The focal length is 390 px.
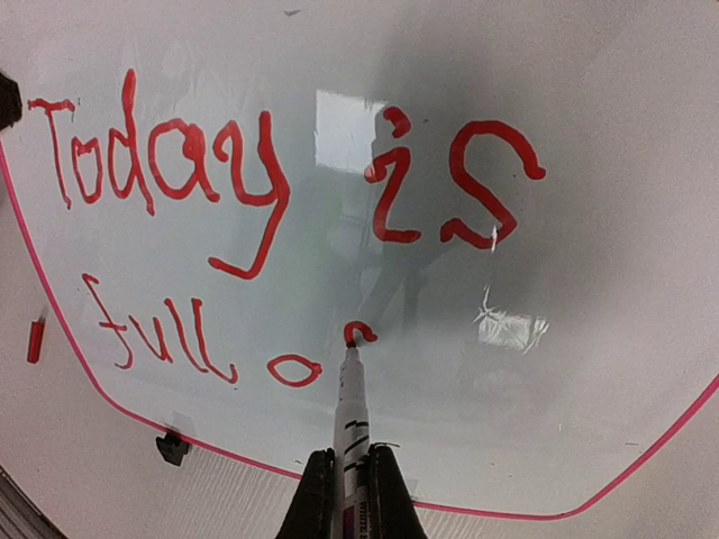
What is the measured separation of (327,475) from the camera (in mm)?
78

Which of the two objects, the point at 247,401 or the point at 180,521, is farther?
the point at 180,521

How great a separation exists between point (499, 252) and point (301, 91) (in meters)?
0.07

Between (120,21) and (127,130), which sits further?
(127,130)

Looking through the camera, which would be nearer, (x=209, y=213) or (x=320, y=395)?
(x=209, y=213)

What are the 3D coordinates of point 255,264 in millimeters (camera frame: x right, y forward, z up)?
(-34, 132, 2)

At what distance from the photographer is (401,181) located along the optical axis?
103 millimetres

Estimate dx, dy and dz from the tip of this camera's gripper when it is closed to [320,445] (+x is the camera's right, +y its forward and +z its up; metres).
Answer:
(-0.016, 0.101, -0.042)

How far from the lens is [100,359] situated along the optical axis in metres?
0.21

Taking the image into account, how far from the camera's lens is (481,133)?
9.0 cm

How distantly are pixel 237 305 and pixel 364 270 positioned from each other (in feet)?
0.18

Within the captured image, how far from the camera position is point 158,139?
0.368ft

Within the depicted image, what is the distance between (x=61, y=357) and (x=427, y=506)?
13.13 inches

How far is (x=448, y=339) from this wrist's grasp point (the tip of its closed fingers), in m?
0.06

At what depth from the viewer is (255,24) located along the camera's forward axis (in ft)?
0.28

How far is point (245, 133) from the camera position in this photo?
0.10m

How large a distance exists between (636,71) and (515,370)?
108 millimetres

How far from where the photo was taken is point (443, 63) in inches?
3.26

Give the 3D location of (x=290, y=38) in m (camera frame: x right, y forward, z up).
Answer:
(-0.016, 0.087, 0.060)

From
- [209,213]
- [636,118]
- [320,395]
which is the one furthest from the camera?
[320,395]

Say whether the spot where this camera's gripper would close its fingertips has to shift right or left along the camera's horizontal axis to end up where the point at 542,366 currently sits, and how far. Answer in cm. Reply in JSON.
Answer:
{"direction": "right", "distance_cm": 7.1}

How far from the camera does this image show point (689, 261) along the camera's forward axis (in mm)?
91

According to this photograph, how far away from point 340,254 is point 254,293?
4.0cm

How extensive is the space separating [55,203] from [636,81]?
221mm

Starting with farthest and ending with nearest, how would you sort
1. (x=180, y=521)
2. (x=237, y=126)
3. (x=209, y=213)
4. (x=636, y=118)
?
(x=180, y=521) → (x=209, y=213) → (x=237, y=126) → (x=636, y=118)

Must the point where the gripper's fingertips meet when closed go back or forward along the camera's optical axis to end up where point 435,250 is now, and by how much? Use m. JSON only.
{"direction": "forward", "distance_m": 0.020}

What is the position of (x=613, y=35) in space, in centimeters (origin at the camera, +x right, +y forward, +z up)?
(6.3, 6.6, 5.7)
